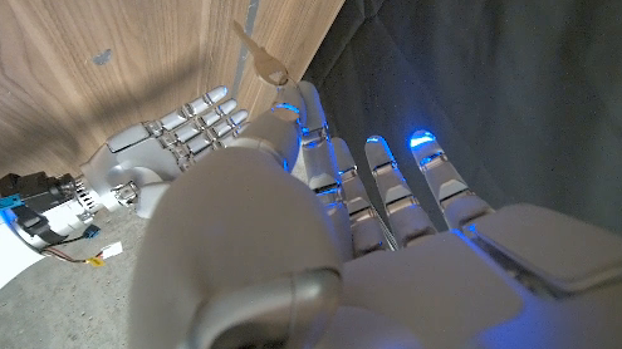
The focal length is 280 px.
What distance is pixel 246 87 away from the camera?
0.625 metres

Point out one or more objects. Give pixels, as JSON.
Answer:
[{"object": "key", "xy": [261, 58]}]

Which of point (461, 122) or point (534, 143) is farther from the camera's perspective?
point (461, 122)

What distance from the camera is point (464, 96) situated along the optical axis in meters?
0.533

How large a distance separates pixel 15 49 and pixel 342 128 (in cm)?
65.0

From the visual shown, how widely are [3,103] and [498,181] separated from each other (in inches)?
29.64

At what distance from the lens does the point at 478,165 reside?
1.885ft

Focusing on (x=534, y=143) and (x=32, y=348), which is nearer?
(x=534, y=143)

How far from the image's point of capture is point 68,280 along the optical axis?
0.621 metres

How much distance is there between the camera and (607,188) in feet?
1.463

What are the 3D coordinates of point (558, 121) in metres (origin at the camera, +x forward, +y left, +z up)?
(0.450, -0.404, 0.079)

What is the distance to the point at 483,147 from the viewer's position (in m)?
0.552

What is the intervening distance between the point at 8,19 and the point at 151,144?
0.496ft

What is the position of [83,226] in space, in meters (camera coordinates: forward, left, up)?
(0.344, 0.279, -0.060)

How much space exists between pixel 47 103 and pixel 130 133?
0.088 metres

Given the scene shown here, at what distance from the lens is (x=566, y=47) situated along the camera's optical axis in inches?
16.00

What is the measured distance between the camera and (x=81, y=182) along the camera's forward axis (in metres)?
0.319

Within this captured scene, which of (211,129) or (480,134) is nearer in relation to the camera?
(211,129)
